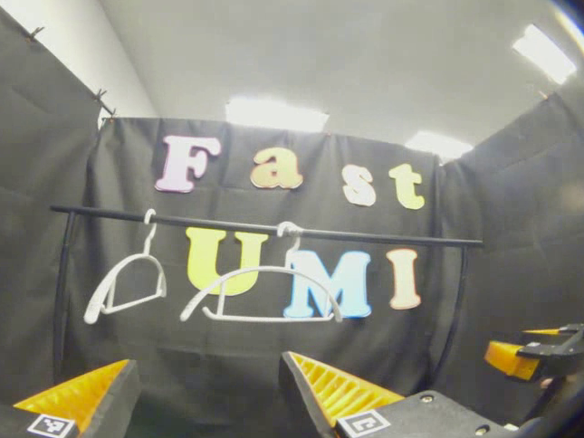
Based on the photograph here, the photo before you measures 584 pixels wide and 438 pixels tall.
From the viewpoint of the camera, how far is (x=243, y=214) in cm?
127.3

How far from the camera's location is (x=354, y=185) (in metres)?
1.421

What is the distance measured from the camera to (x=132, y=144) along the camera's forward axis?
1230 mm

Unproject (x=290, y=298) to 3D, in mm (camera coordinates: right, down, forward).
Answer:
(7, 370, 1167)

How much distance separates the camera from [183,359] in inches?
38.20

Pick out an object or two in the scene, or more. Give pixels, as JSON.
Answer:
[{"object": "black rail", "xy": [254, 228]}]

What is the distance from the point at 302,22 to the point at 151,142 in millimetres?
1454

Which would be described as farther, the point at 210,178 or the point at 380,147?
the point at 380,147

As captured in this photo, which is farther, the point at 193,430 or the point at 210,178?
the point at 210,178

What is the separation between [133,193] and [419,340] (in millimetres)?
1577

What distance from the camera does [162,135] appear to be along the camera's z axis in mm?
1281

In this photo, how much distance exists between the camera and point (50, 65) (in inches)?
29.55

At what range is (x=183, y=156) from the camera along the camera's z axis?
128.6 centimetres

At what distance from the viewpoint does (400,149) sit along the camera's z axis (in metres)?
1.562

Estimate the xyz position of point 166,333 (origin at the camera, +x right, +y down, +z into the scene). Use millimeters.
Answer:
(-470, 533, 993)

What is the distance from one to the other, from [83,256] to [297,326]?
968 mm

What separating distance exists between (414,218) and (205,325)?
1162 millimetres

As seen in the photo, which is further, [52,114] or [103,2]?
[103,2]
